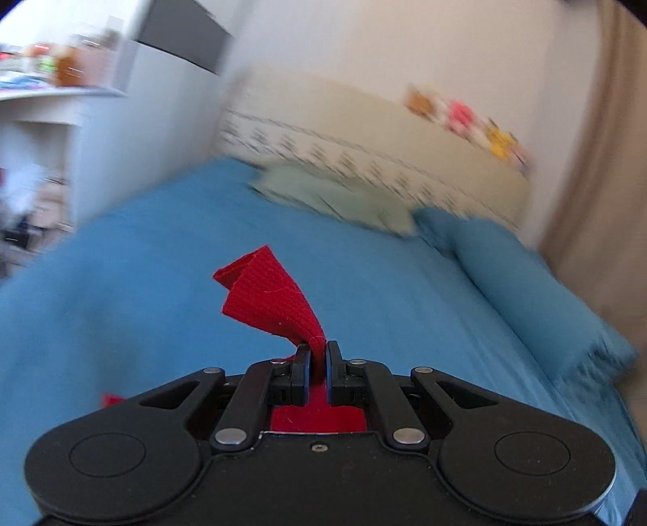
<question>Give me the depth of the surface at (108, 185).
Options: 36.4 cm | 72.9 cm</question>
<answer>72.9 cm</answer>
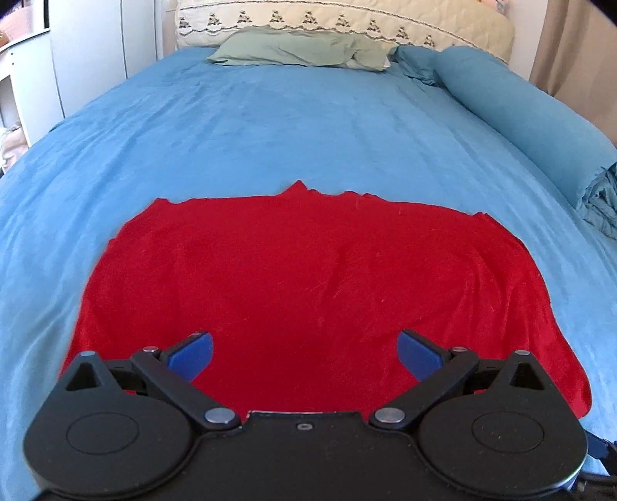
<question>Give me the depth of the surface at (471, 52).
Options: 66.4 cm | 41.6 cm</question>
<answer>66.4 cm</answer>
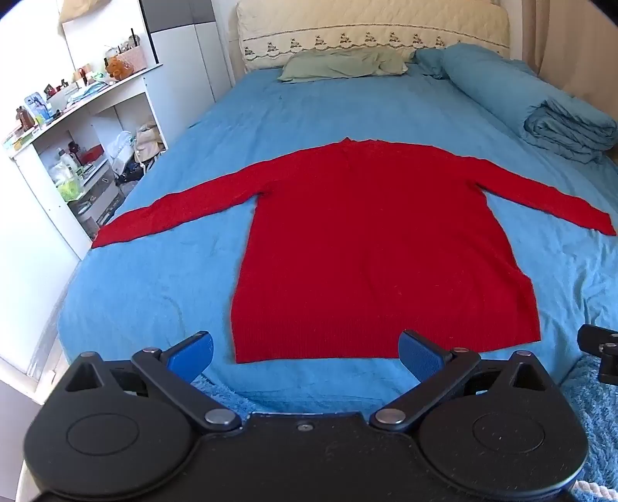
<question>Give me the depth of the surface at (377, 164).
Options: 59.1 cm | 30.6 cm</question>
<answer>59.1 cm</answer>
